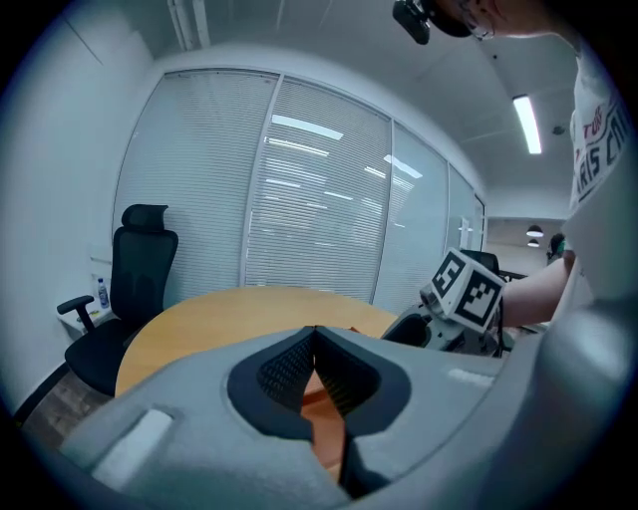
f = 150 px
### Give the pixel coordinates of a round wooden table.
x=239, y=308

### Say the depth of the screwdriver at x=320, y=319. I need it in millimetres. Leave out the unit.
No screwdriver in this image.

